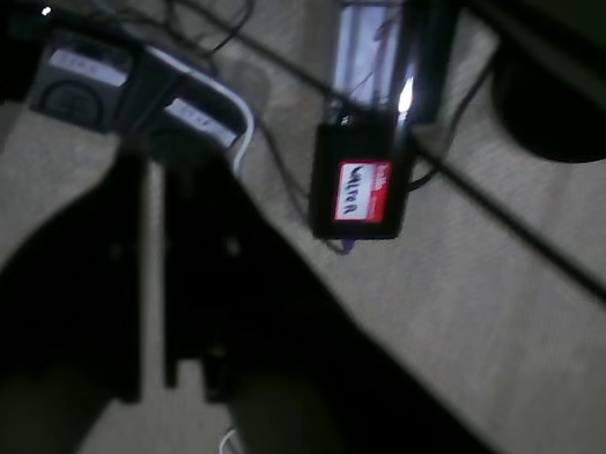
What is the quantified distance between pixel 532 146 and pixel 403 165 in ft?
0.49

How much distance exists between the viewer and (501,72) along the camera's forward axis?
0.66 m

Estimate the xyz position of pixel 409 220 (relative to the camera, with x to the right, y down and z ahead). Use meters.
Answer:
(0.115, -0.009, 0.756)

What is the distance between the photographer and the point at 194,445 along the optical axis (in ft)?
3.20

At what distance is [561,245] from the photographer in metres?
0.80

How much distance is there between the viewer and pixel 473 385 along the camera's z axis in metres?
0.93

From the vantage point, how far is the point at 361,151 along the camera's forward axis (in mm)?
619

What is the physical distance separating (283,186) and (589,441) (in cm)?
62.4

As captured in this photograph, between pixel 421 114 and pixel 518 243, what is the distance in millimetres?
240

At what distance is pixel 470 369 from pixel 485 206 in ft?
0.86

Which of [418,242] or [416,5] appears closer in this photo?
[416,5]

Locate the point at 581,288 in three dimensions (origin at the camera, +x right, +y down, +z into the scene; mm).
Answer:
(320, 72, 837)

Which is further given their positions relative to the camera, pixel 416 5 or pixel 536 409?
pixel 536 409

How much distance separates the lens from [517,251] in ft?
2.61

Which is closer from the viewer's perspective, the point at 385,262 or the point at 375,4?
the point at 375,4

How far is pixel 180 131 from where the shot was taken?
63.7 cm

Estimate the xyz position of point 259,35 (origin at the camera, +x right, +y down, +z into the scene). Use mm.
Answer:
(-43, -186, 610)

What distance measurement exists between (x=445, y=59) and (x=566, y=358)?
0.48 metres

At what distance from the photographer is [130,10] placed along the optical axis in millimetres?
577

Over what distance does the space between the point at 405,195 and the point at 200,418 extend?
495mm

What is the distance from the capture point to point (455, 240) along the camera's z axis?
30.66 inches
